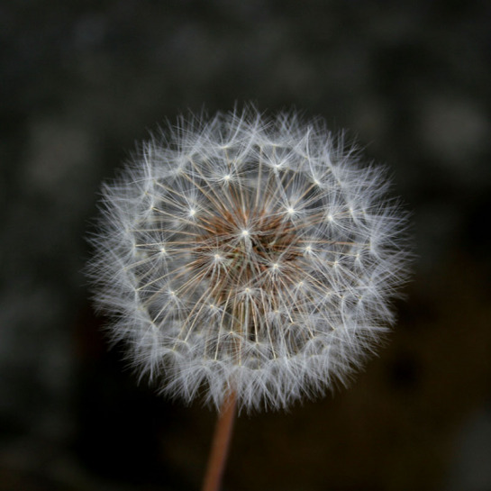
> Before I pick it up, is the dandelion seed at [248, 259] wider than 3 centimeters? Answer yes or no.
yes
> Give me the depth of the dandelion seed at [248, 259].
0.109 meters.
